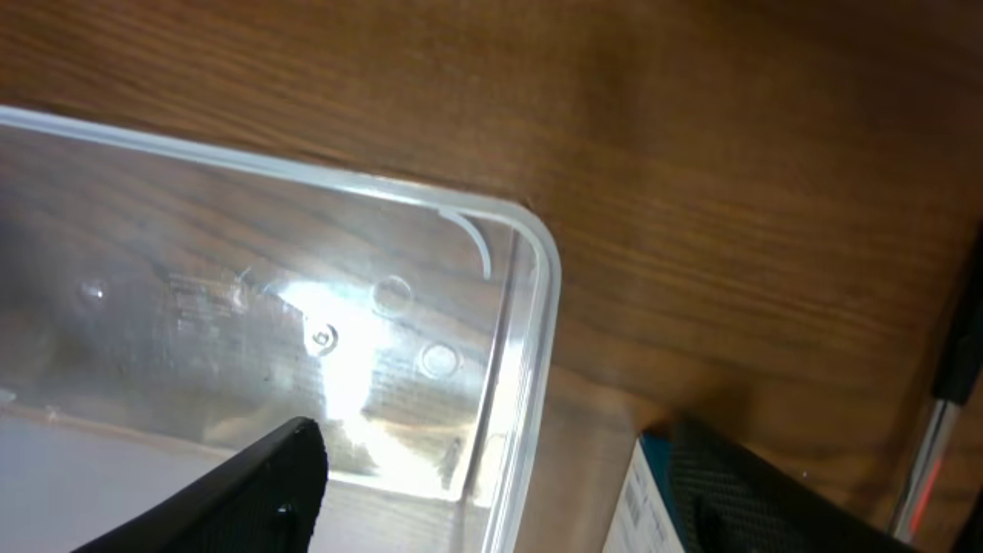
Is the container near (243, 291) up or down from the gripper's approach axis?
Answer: Down.
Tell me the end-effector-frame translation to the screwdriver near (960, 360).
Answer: Right by 0.200 m, down by 0.049 m and forward by 0.105 m.
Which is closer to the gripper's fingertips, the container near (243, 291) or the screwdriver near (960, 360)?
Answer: The container.
